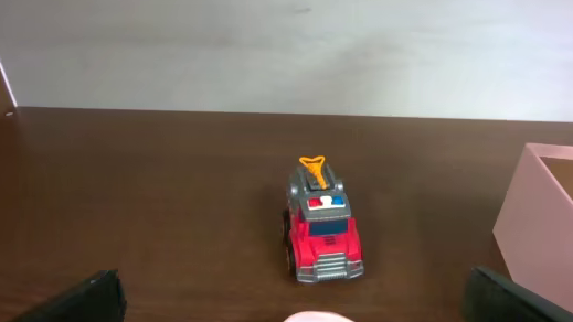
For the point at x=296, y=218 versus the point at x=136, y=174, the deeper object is the point at x=136, y=174.
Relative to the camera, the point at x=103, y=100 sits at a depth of 64.9 centimeters.
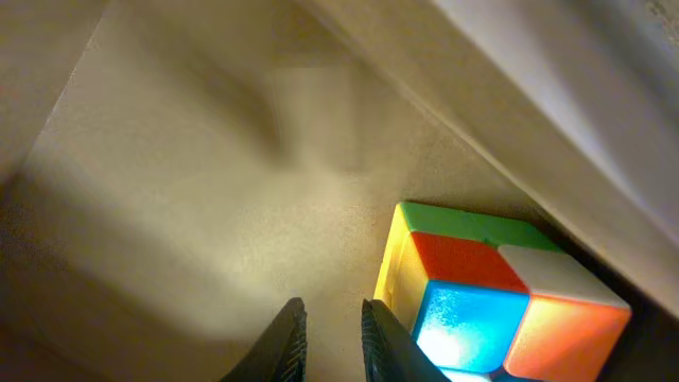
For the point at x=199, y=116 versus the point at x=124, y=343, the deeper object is the point at x=124, y=343.
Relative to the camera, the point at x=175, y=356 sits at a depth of 15.1 centimeters.
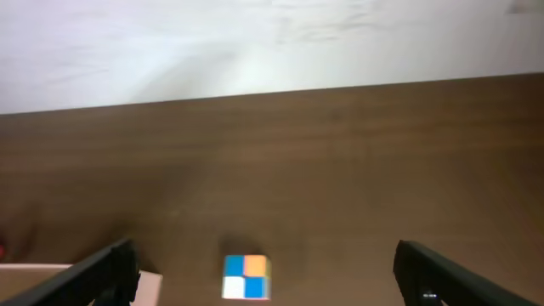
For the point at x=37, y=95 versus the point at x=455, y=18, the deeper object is the point at x=37, y=95.
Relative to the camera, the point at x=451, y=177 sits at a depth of 41.3 centimeters.
